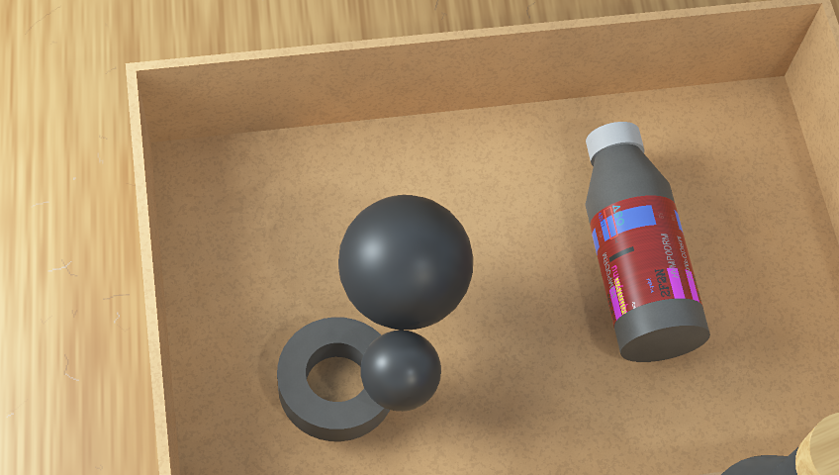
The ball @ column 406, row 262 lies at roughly 68 cm from the camera.
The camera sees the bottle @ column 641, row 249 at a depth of 74 cm.
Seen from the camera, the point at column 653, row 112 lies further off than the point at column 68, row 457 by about 11 cm.
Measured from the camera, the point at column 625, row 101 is 84 cm away.
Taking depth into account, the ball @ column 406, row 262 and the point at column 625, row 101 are 22 cm apart.
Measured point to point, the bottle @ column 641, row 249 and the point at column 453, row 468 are 15 cm apart.
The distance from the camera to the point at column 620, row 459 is 74 cm.
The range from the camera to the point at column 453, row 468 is 73 cm.
